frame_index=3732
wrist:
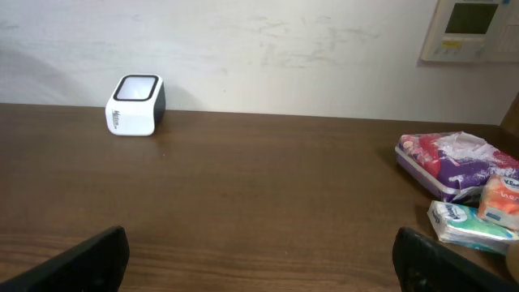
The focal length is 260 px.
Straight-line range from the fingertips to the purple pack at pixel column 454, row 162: 0.37 meters.
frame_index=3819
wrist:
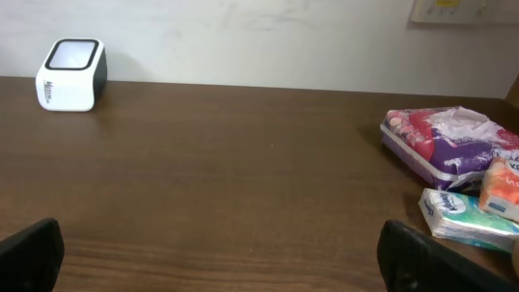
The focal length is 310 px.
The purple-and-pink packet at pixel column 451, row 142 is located 0.37 meters from the end effector's fingertips.
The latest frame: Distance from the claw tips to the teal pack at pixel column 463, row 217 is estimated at 0.30 meters.
